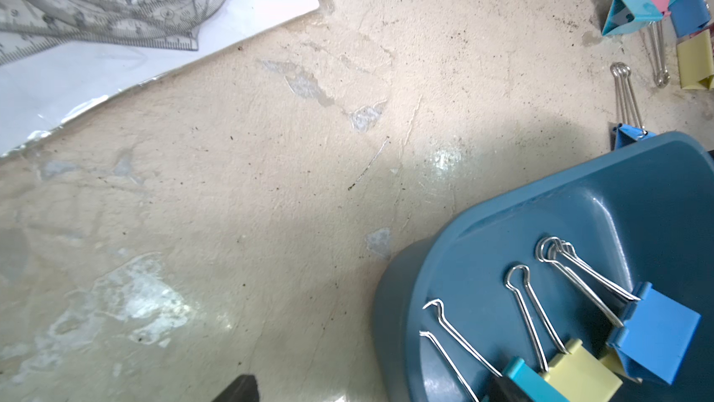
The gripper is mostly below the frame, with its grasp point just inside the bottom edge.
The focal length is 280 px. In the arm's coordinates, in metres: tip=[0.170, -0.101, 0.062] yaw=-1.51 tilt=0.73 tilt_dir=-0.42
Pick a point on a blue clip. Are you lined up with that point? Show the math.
Blue clip: pixel (633, 11)
Spot straight below the gripper: (343, 356)
Gap right in the picture ≈ 0.239 m
Gap up in the picture ≈ 0.242 m
Picture right, in the arm's axes = (cos(yaw), sin(yaw)) = (cos(-1.51), sin(-1.51)) = (0.061, -0.998)
Picture up, in the arm's axes = (-sin(yaw), cos(yaw)) = (0.998, 0.061)
Move = gap right × picture right + gap up × picture up = 0.239 × (0.061, -0.998) + 0.242 × (0.998, 0.061) = (0.256, -0.224) m
Target = tip + move = (0.170, -0.101) + (0.256, -0.224) = (0.426, -0.325) m
Length of the move = √(0.256² + (-0.224)²) = 0.340 m
Lined up (within 0.02 m)? 0.340 ≥ 0.02, so no
